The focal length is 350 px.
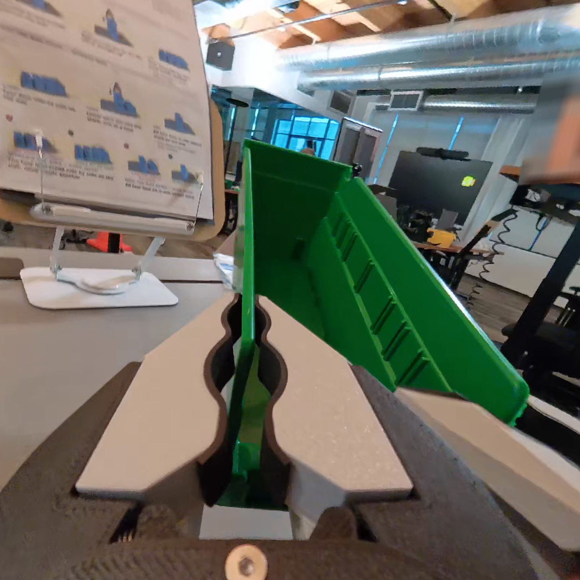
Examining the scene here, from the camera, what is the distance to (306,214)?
1.171 feet

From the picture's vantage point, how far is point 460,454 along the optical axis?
119mm

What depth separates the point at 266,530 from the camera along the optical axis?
0.24 m

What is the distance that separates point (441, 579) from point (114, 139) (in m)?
0.56

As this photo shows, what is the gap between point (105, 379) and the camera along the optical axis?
13.79 inches

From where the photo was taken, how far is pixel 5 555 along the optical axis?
4.5 centimetres

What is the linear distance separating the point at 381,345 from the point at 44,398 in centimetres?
30.7

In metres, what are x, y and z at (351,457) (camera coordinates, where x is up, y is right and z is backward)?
(-0.034, 0.012, -0.069)

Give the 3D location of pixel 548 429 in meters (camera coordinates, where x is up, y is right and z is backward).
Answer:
(-0.060, 0.107, -0.154)

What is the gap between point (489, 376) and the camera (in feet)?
0.48

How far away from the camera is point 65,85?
443 mm

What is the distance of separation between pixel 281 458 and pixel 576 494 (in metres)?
0.09

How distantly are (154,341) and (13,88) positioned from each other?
0.34 meters

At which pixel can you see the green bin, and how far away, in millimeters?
(355, 287), 269 millimeters

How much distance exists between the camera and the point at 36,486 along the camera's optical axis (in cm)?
5.6
